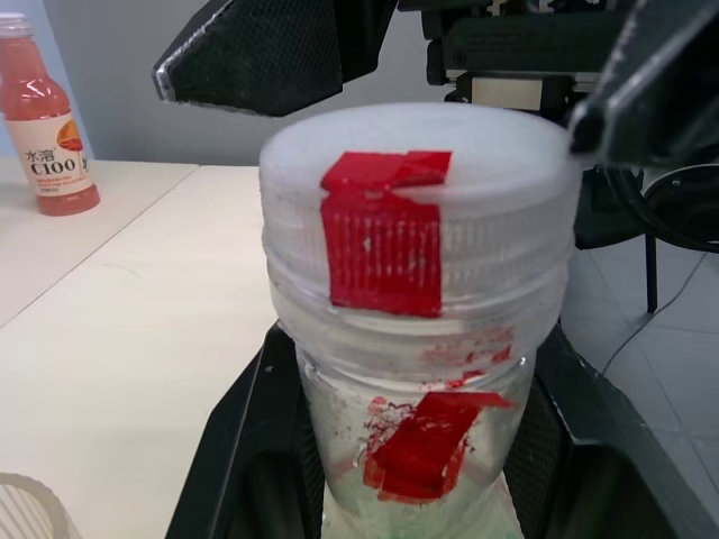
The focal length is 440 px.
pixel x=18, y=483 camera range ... 13.5 cm
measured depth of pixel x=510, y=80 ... 9.8 cm
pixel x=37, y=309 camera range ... 34.9 cm
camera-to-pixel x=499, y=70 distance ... 9.8 cm
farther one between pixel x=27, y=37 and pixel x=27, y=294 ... Pixel x=27, y=37
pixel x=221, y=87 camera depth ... 6.7 cm
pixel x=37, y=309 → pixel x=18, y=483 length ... 26.5 cm
